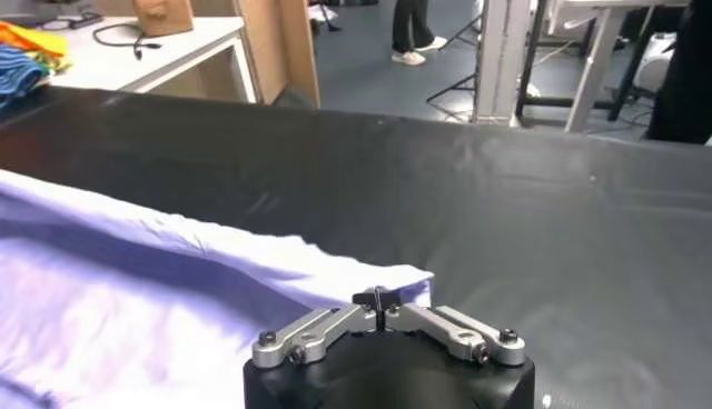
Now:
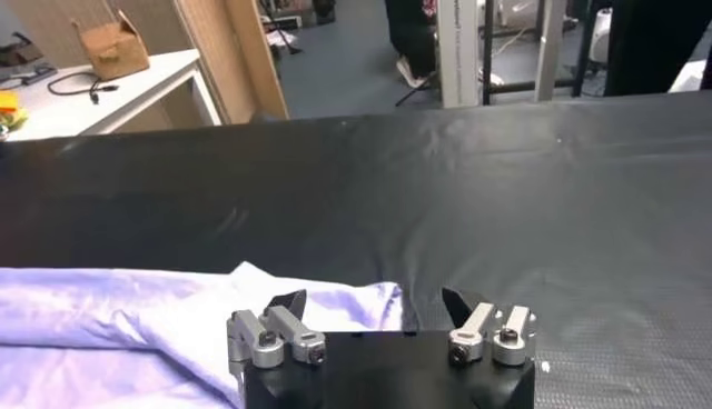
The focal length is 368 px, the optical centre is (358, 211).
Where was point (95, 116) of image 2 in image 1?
[135, 72]
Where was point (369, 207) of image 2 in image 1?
[397, 213]
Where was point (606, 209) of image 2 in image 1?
[629, 256]
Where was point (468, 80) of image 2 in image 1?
[507, 92]
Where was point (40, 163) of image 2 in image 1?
[82, 113]
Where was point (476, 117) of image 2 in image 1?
[512, 139]
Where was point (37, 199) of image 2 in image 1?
[77, 149]
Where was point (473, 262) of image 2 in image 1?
[490, 287]
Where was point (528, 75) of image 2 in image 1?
[567, 91]
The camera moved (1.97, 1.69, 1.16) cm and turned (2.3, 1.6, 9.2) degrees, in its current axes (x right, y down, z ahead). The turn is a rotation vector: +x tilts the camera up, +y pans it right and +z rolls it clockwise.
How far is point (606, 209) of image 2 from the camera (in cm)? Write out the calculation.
In image 1: (629, 256)
Lens distortion: small
With the camera's turn undone = (629, 256) rotated by (-2.3, -1.6, -9.2) degrees = (619, 227)
Parallax in y = 227 - 209 = 18 px
Pixels from centre = 227 - 211 = 16 px
Depth = (focal length * move down - pixels from centre * move ahead) / parallax = (368 * 1.69 - 16 * 1.16) / 18 = (621.92 - 18.56) / 18 = 603.36 / 18 = 33.5 cm
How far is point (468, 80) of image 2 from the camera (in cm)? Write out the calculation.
In image 1: (507, 92)
Lens distortion: small
With the camera's turn undone = (507, 92) rotated by (-2.3, -1.6, -9.2) degrees = (474, 88)
Parallax in y = 88 - 80 = 8 px, too small to triangulate
Estimated depth ≈ 123.0 cm
